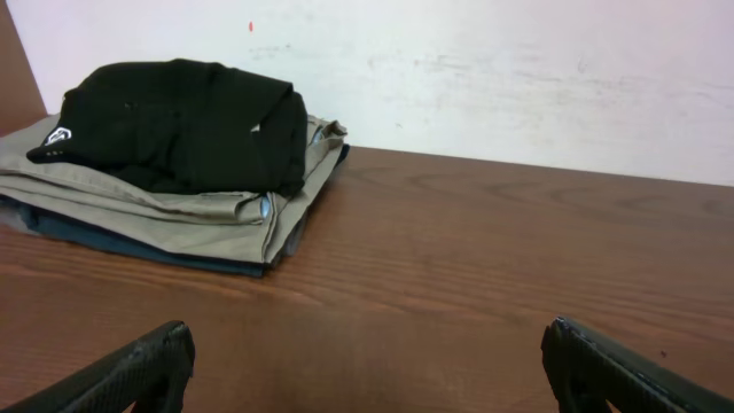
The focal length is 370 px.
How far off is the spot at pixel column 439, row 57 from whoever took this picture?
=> 21.0 in.
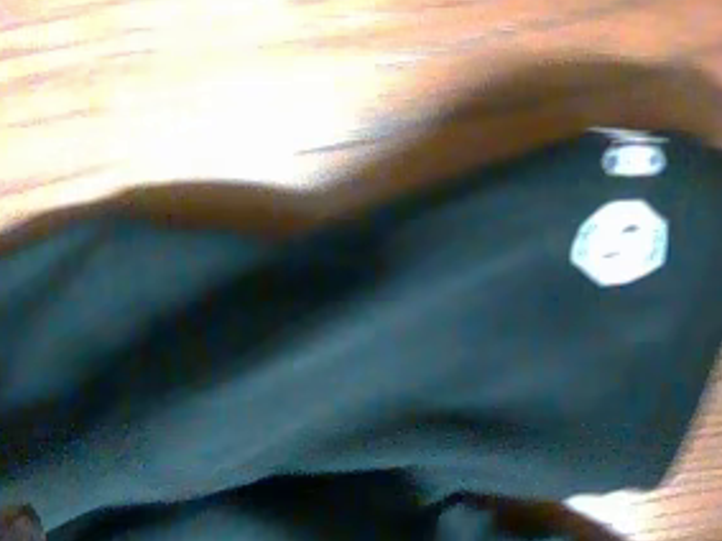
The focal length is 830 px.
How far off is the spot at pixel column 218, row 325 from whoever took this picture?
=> 8.1 in.
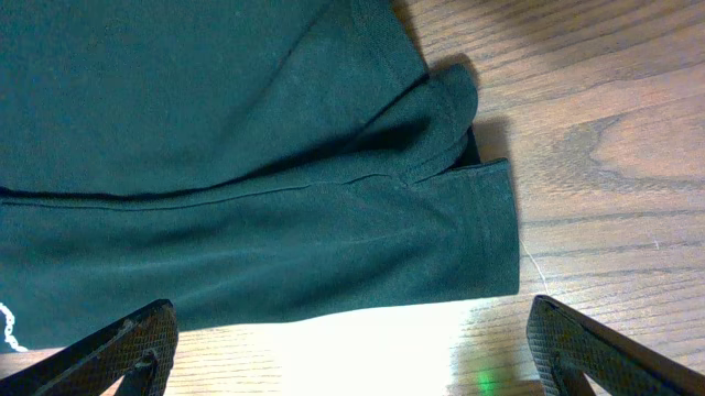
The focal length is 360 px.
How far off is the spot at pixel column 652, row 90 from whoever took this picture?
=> 6.8 in.
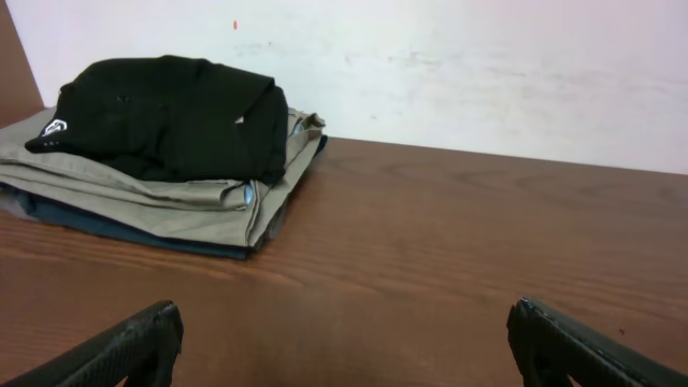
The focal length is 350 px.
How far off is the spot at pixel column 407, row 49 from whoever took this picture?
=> 20.8 in.
